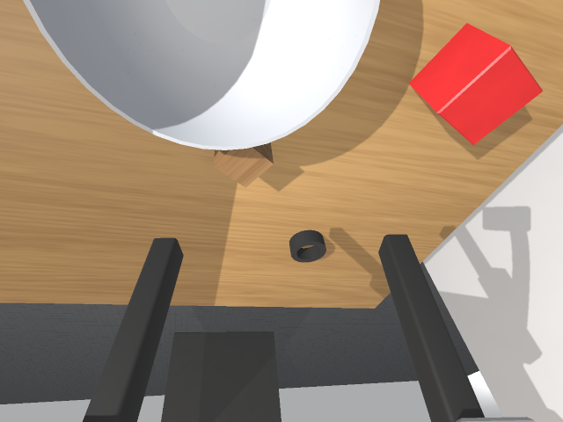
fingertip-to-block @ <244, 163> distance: 116 millimetres
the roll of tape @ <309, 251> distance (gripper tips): 257 millimetres
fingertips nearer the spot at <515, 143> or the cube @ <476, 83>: the cube @ <476, 83>
